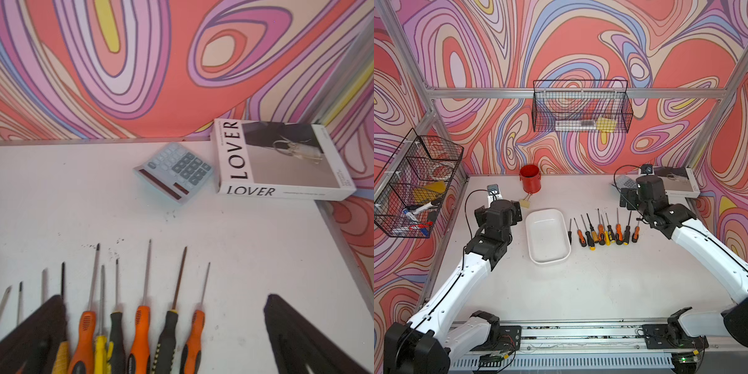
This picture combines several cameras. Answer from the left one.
(1) I'd like the distance from the camera to the screwdrivers at x=140, y=334. Reply in plain English.
Solution: The depth is 29.2 centimeters.
(2) Could you estimate how far the calculator at x=174, y=172 is from the camera? Reply in plain English.
Solution: I'd say 44.0 centimeters.
(3) The screwdrivers at x=140, y=334 is on the left or the right of the end effector? Reply in plain English.
Solution: Left, that's it.
(4) What is the up/down distance the TCP must travel in the tool frame to align with the screwdrivers at x=140, y=334? Reply in plain English.
Solution: A correction of 21.3 centimeters down.
(5) sideways offset the calculator at x=174, y=172 vs gripper
Reply in plain English.
Solution: 0.6 centimeters to the right to line up with the calculator at x=174, y=172.
